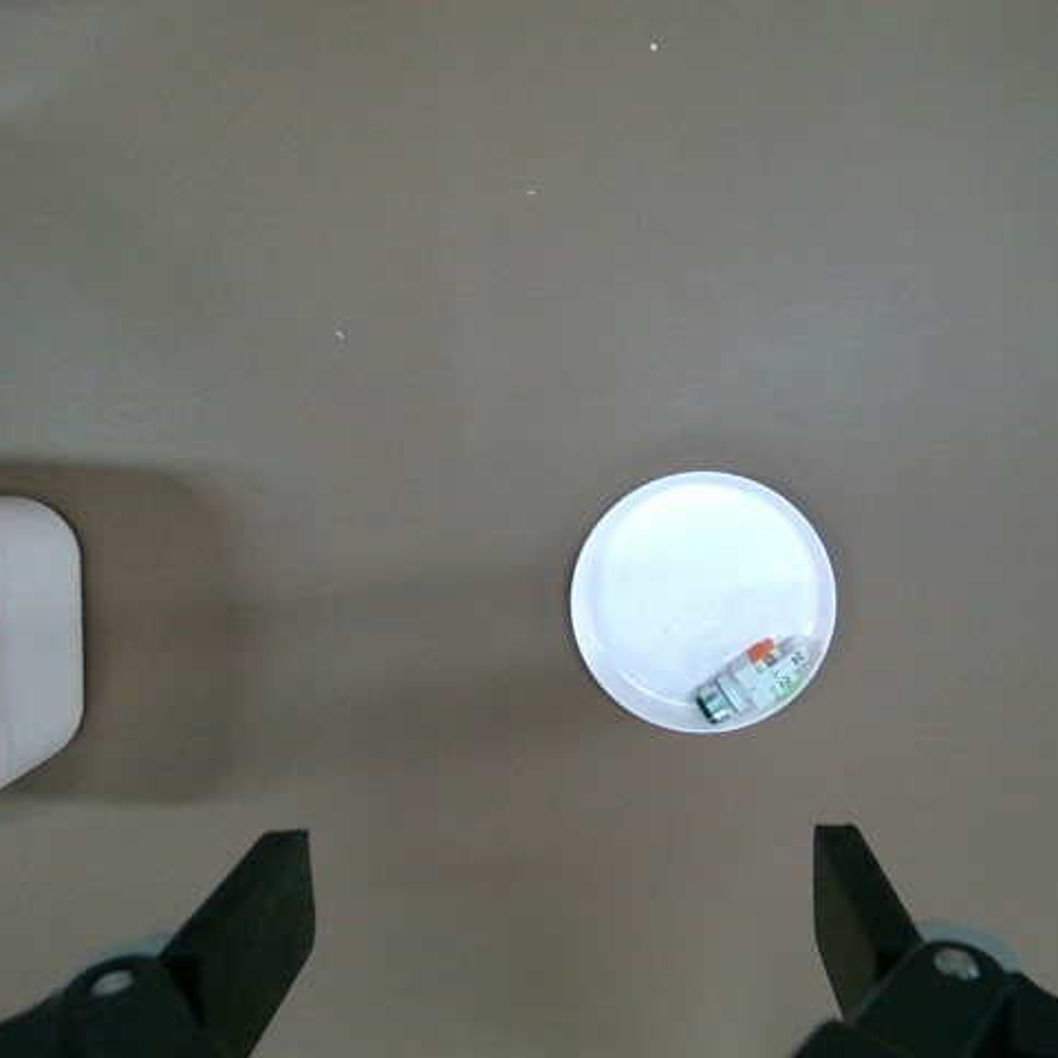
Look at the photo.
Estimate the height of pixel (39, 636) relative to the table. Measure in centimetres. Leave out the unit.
6.1
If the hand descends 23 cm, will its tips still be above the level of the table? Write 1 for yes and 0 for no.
1
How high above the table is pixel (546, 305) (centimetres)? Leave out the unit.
0.0
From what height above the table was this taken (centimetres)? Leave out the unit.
60.7
